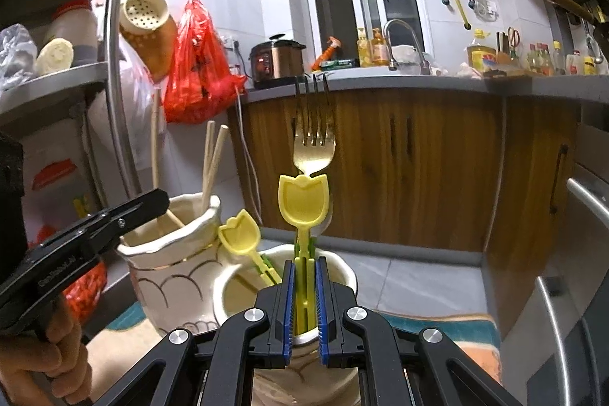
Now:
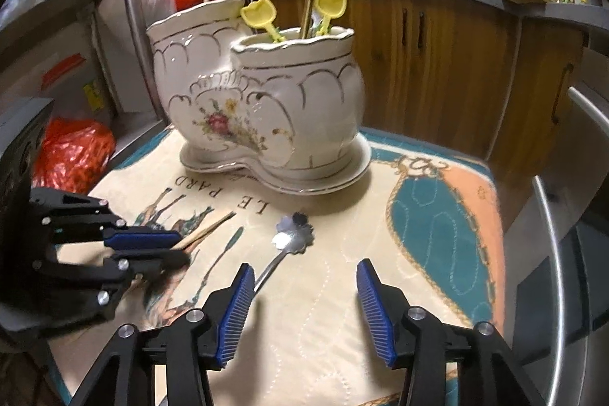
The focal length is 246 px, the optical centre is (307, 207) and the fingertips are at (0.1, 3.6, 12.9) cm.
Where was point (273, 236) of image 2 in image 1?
out of view
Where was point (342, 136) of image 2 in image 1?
[334, 380]
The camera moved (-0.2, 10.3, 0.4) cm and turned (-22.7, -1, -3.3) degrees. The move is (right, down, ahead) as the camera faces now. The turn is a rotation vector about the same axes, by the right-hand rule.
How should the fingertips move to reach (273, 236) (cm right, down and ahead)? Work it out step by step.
Match in image 1: out of view, so can't triangulate
Estimated depth ~ 17.3 cm
Right of the camera = (x - centre x) * depth / focal length = (273 - 307) * 17.3 / 246 = -2.4 cm
Down from the camera = (y - centre y) * depth / focal length = (236 - 207) * 17.3 / 246 = 2.0 cm
Offset = (right, down, depth) - fingertips = (-2.4, 2.0, 17.3) - (0.1, 3.6, 12.9) = (-2.5, -1.6, 4.4) cm
Between the fingers? no
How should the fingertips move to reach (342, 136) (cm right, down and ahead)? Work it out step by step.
Match in image 1: (334, 380)
Lens distortion: too large to triangulate
Estimated depth ~ 15.7 cm
Right of the camera ~ 2.4 cm
Down from the camera ~ -4.7 cm
Offset = (right, down, depth) - fingertips = (2.4, -4.7, 15.7) - (0.1, 3.6, 12.9) = (2.3, -8.3, 2.8) cm
Between the fingers? no
